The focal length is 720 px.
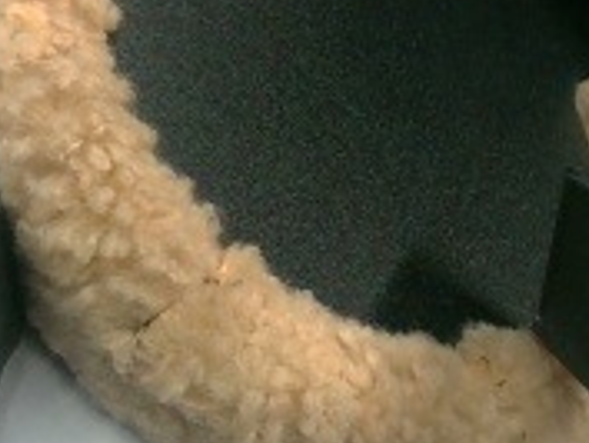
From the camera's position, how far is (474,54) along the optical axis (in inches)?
5.53

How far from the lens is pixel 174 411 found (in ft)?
0.274

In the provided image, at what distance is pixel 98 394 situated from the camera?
95 millimetres

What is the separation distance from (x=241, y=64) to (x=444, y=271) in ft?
0.143

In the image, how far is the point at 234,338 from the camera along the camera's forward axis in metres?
0.083

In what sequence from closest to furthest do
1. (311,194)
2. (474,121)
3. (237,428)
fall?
(237,428)
(311,194)
(474,121)

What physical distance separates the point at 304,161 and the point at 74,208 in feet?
0.123

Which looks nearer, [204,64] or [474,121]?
[204,64]

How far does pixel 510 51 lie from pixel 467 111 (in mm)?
23

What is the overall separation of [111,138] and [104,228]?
11 mm

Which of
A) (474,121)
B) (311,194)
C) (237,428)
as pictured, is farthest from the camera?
(474,121)

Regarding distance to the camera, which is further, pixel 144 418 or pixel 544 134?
pixel 544 134

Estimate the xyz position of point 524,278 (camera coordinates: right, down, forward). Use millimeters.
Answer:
(35, 9, 114)

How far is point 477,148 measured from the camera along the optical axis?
127 mm

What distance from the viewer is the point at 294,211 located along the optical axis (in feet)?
0.337

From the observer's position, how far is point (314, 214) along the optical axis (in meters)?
0.104

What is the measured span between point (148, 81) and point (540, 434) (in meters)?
0.070

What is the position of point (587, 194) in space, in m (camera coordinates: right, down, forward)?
(0.036, -0.003, 0.092)

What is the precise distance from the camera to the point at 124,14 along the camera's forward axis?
0.105 metres

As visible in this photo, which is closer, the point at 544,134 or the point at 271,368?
the point at 271,368

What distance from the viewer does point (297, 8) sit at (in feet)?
0.408

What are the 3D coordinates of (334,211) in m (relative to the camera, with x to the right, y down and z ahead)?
(0.006, -0.001, 0.106)

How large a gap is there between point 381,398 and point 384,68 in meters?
0.063
